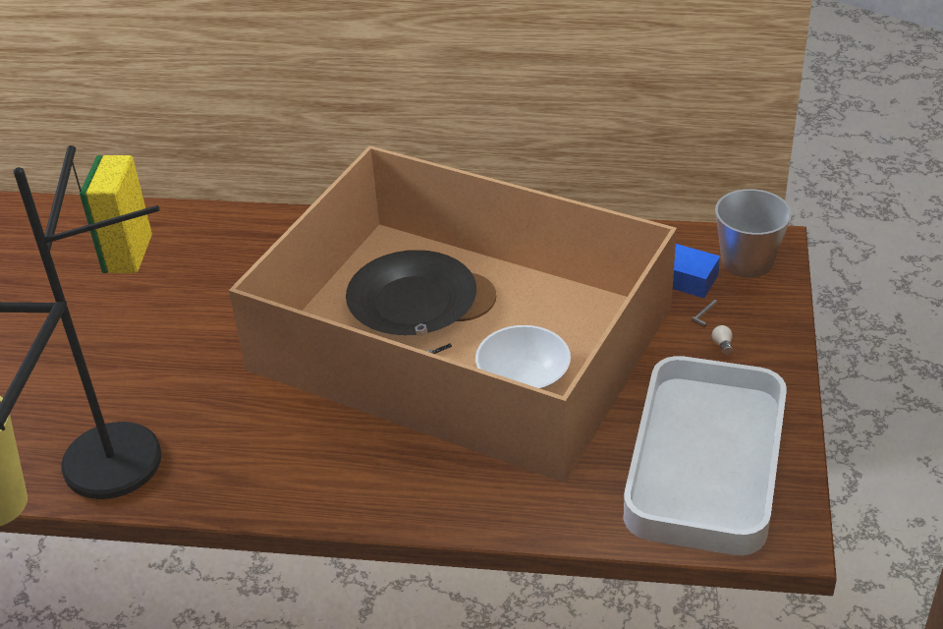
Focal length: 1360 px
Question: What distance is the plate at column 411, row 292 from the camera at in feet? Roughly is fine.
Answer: ~5 ft

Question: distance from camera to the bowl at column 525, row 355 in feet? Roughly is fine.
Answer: ~5 ft

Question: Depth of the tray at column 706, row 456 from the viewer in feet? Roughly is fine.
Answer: ~5 ft

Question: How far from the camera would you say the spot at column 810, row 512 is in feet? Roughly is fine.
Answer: ~4 ft

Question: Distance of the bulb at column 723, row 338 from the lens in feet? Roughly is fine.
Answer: ~5 ft

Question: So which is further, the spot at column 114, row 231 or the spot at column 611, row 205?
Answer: The spot at column 611, row 205

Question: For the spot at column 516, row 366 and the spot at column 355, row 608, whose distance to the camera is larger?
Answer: The spot at column 355, row 608

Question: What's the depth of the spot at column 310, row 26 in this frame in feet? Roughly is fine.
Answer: ~7 ft

